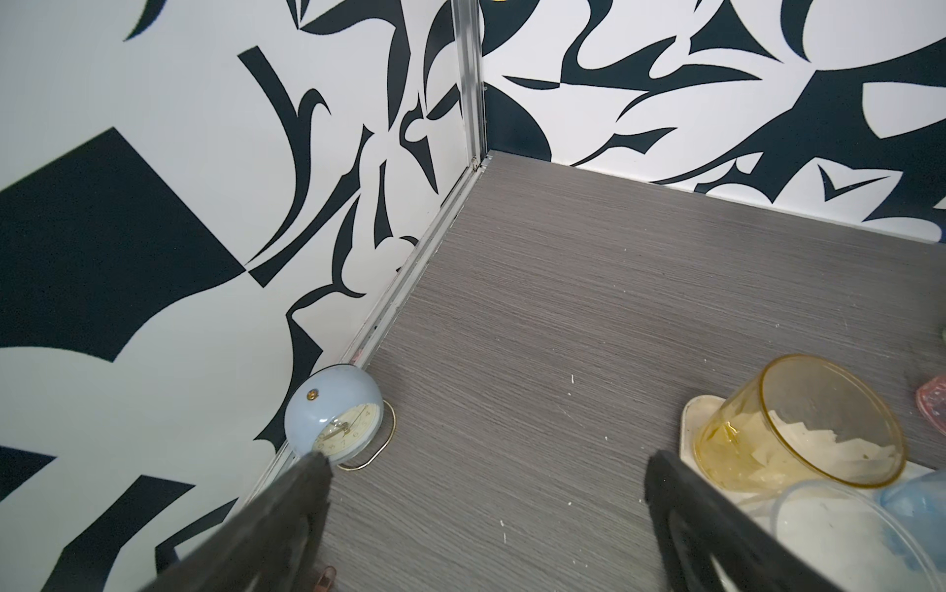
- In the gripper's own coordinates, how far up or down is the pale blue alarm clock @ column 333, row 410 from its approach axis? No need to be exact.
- 14 centimetres down.
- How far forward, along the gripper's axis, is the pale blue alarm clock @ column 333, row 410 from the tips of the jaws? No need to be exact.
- 15 centimetres.
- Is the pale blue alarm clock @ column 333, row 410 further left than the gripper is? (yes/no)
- Yes.
